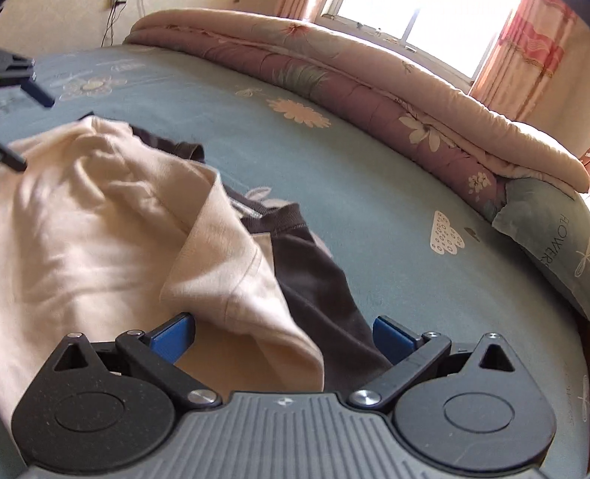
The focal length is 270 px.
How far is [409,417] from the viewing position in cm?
4.6

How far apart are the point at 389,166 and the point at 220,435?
1.809ft

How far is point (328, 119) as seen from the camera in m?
0.608

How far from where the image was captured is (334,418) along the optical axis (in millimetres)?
48

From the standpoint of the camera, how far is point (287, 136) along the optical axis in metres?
0.447

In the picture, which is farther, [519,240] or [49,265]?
[519,240]

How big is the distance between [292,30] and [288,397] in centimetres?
85.0

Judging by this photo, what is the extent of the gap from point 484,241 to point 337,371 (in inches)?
17.36

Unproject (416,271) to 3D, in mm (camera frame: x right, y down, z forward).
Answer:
(141, 37, 299)

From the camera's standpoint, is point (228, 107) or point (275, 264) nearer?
point (275, 264)

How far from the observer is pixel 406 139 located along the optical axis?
598 millimetres

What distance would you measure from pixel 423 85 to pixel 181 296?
68.6 cm

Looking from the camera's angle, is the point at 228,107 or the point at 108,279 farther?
the point at 228,107

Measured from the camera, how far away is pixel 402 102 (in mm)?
606

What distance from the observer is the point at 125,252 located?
17.9 cm

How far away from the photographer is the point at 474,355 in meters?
0.066

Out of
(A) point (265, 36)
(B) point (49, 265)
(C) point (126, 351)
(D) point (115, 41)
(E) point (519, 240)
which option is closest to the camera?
(C) point (126, 351)

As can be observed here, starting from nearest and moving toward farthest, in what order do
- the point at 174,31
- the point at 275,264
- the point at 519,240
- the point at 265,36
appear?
1. the point at 275,264
2. the point at 519,240
3. the point at 265,36
4. the point at 174,31

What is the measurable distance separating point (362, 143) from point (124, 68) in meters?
0.652

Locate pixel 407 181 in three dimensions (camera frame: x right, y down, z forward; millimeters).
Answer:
(215, -112, 492)

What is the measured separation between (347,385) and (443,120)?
2.135 ft

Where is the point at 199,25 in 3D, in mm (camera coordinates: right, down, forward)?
(-346, -810, 764)

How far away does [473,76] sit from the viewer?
1543 millimetres
